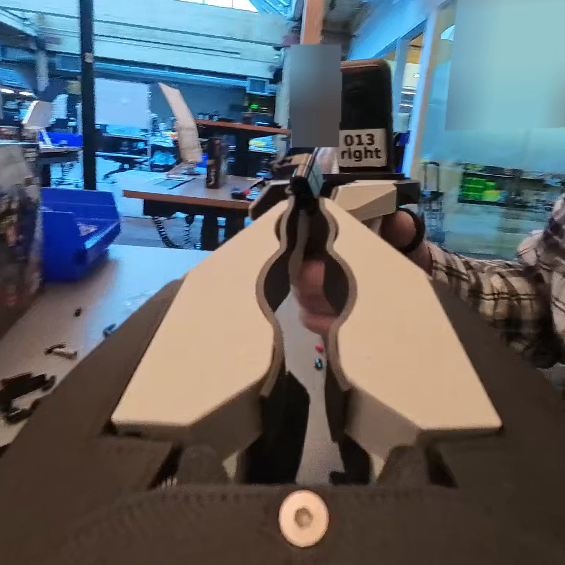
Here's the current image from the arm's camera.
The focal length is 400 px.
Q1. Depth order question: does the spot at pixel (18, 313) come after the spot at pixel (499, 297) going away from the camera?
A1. Yes.

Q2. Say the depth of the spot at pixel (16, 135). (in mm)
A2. 2860 mm.

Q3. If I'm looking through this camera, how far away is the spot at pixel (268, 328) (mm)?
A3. 83 mm.

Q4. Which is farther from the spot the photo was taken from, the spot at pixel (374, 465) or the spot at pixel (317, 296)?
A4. The spot at pixel (317, 296).

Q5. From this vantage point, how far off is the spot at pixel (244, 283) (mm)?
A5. 95 mm.

